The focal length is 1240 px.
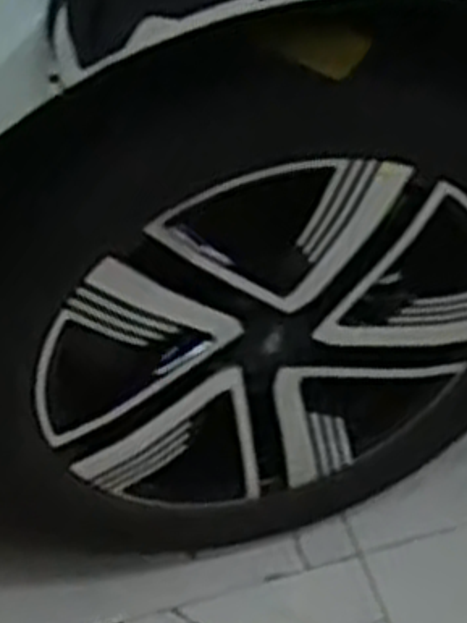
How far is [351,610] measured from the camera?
153.2 centimetres

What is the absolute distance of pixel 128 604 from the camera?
150.1 centimetres

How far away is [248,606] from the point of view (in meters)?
1.521

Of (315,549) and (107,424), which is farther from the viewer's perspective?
(315,549)

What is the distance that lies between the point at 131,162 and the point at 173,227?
0.301 ft

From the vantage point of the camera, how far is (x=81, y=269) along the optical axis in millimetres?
1177

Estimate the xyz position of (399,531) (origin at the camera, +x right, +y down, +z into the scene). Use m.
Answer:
(0.209, 0.276, 1.560)

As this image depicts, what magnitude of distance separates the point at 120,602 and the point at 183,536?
0.358ft

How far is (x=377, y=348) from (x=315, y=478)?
0.221 meters

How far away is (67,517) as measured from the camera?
4.711 ft

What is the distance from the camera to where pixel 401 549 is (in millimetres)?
1562

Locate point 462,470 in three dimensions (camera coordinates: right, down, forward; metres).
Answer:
(0.288, 0.199, 1.557)

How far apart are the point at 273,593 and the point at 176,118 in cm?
70.4

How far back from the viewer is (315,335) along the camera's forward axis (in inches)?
53.62

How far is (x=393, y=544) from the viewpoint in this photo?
5.126 ft

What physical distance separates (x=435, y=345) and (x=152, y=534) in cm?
40.9

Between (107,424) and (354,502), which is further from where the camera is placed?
(354,502)

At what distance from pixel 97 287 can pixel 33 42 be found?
0.312 m

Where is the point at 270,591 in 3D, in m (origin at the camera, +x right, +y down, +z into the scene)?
(0.046, 0.346, 1.536)

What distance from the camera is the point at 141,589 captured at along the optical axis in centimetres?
150.4
